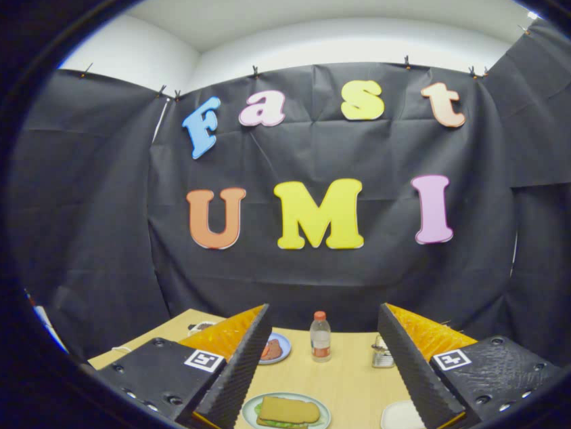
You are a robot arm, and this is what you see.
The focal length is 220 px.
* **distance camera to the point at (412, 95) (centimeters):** 73.5
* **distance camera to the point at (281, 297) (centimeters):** 90.2
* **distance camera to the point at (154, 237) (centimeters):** 101.1
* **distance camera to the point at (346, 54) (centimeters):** 82.8
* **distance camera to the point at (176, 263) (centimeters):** 98.5
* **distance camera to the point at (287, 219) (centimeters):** 90.6
